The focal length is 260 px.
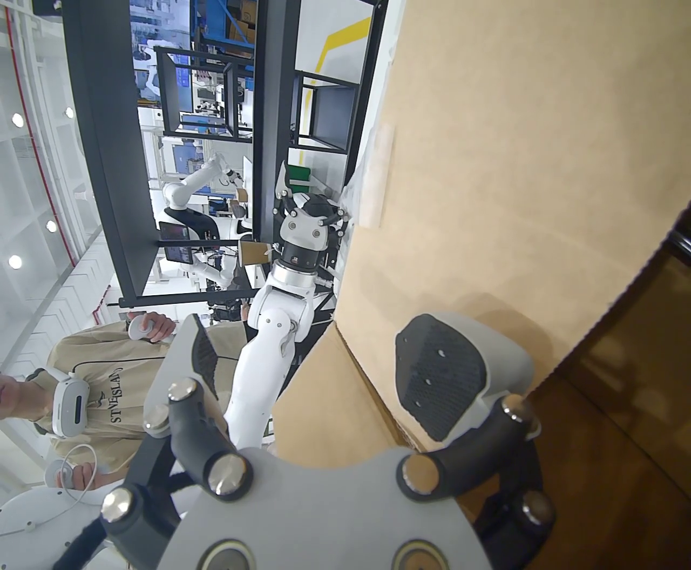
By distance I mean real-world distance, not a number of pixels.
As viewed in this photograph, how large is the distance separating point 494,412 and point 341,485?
0.144 ft

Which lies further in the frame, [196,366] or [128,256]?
[128,256]

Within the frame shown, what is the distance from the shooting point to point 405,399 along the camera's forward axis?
0.094 metres

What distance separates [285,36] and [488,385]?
1.879 ft

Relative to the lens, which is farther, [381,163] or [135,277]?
[135,277]

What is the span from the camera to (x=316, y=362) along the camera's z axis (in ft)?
0.607

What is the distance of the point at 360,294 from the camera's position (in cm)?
14.7

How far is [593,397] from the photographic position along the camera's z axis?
169mm

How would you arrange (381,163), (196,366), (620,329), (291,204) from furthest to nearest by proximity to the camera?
(291,204)
(620,329)
(381,163)
(196,366)

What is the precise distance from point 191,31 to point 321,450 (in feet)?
9.714

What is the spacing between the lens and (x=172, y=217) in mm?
1307

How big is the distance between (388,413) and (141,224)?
747 millimetres

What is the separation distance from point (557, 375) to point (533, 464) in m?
0.159

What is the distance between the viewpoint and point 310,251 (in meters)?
0.399

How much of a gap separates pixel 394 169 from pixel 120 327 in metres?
1.002

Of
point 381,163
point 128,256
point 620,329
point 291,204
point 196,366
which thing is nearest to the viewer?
point 196,366

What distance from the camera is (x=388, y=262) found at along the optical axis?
4.84 inches

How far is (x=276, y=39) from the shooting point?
449 millimetres

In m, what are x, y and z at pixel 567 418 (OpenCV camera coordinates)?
(0.143, 0.084, 0.156)

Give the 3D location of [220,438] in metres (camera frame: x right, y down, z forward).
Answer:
(-0.031, 0.040, 0.066)

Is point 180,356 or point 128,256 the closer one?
point 180,356

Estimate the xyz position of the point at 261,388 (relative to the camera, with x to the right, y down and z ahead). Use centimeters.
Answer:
(-11.9, 15.6, 38.7)

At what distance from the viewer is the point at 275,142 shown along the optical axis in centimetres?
50.2
